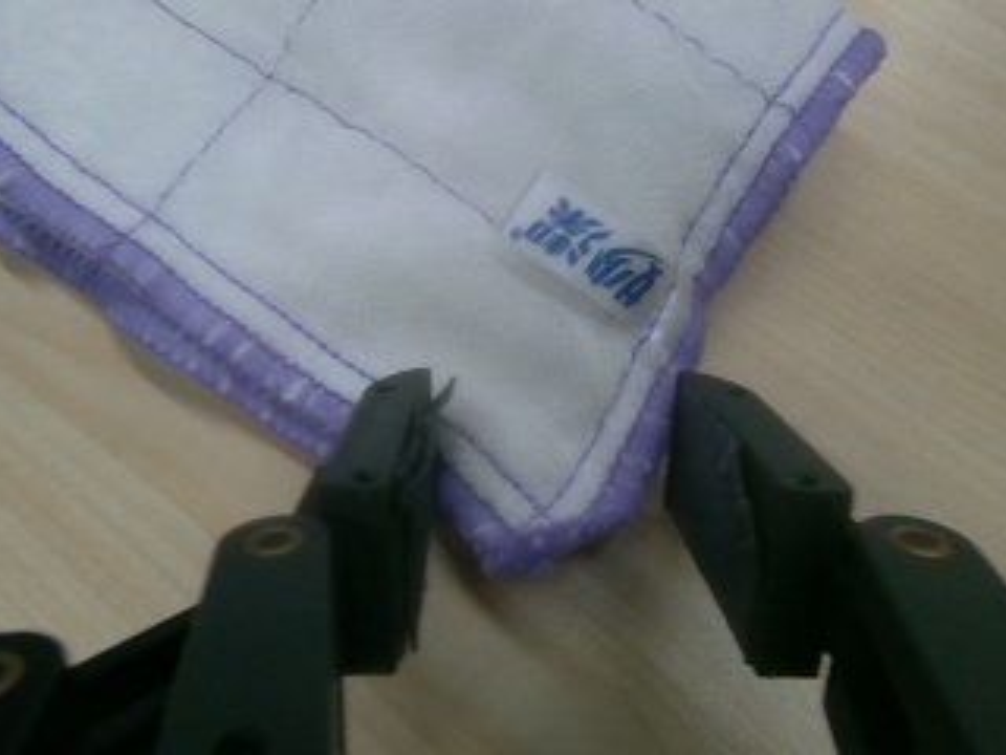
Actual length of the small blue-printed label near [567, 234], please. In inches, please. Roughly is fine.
1

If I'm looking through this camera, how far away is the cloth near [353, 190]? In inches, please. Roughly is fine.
5

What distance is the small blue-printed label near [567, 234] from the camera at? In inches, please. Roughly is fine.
5

